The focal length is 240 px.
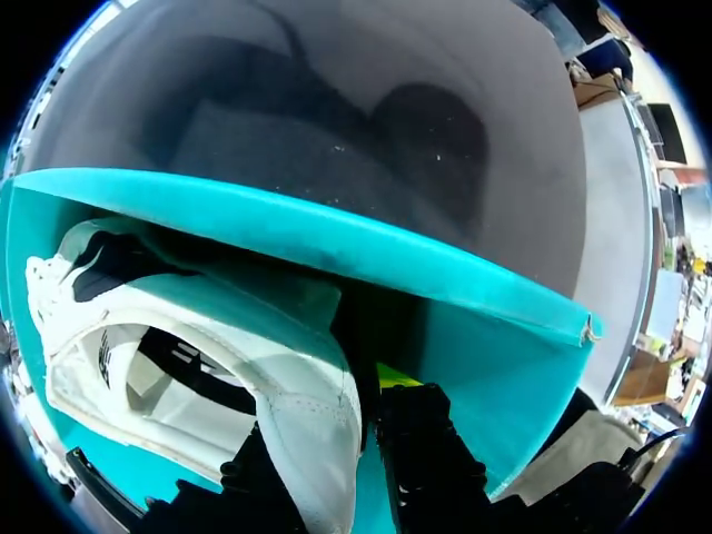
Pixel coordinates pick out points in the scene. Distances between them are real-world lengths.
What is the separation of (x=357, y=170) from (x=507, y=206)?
0.464 ft

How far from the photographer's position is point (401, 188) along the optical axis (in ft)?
0.550

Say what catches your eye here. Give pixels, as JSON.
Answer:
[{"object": "teal box wall", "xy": [313, 234]}, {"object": "white shoe", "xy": [224, 356]}]

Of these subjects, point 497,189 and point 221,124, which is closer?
point 221,124

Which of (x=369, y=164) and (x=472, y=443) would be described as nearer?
(x=472, y=443)

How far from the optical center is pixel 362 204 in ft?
0.545

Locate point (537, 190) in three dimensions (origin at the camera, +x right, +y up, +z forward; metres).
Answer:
(0.193, 0.086, 0.181)

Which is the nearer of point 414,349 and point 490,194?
point 414,349

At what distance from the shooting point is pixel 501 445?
56 mm

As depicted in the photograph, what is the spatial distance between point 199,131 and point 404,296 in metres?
0.222

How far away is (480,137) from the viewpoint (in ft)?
0.552

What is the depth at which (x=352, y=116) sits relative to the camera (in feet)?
0.513

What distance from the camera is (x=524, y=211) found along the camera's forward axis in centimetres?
18.2

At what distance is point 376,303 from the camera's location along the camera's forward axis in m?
0.171

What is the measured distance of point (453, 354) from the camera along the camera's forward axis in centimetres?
10.9

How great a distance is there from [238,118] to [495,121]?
23.8 cm

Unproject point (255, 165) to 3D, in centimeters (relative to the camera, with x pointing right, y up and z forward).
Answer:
(-7.5, 8.1, 15.4)

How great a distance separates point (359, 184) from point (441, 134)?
87 mm
